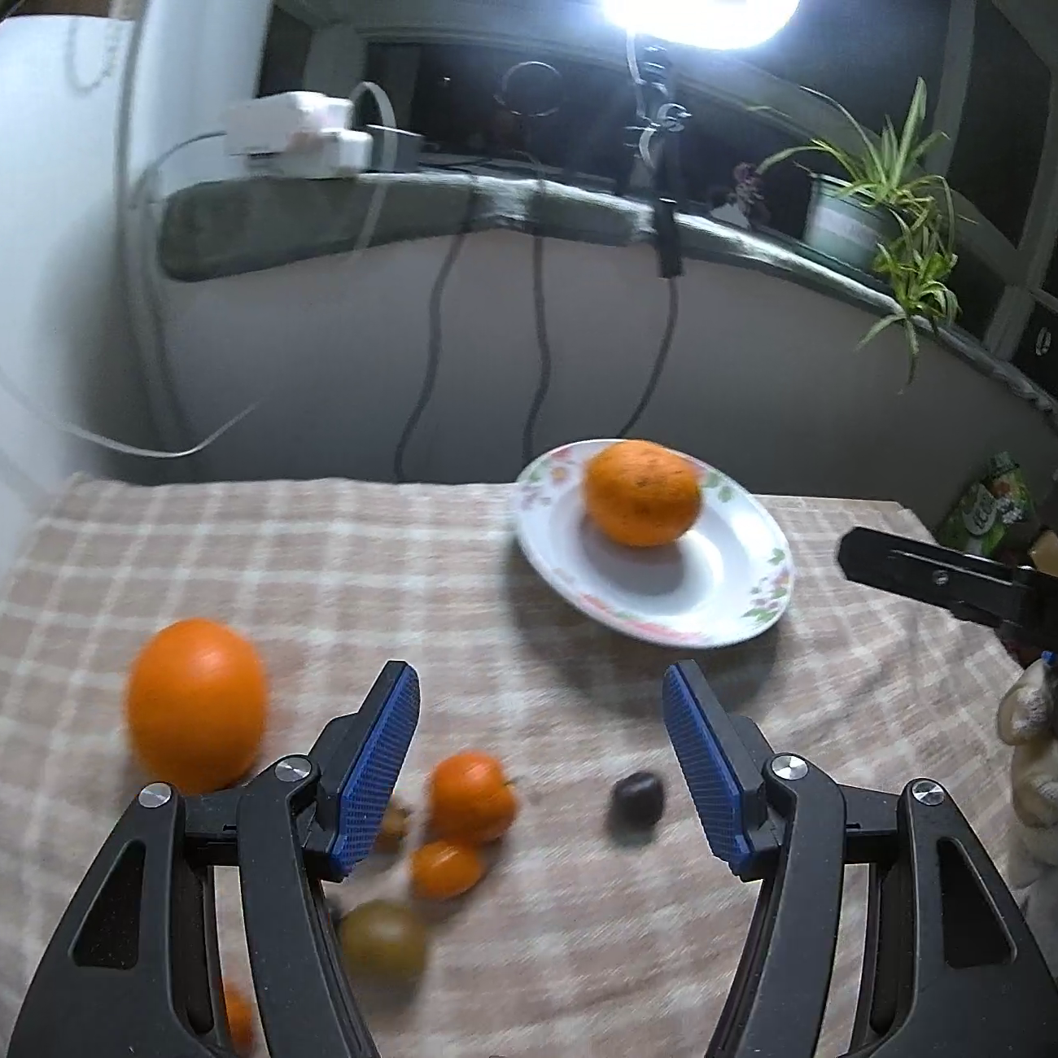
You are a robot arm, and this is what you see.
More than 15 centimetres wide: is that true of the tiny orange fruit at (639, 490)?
Nope
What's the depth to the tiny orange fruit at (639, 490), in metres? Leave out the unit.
0.275
